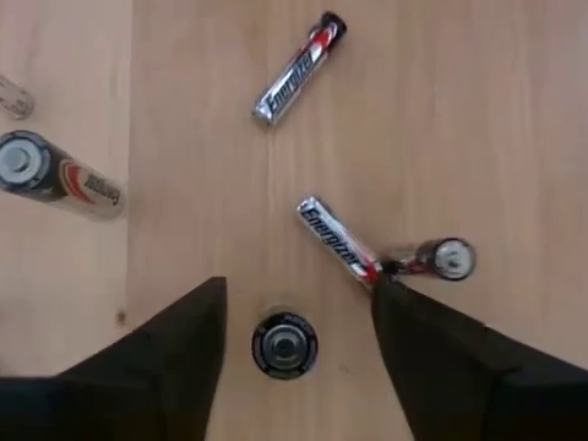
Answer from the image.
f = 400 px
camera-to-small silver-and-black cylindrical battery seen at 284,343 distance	0.123 m
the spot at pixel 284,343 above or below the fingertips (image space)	below
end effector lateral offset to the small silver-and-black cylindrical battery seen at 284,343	left: 0.006 m
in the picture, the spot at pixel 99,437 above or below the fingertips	below
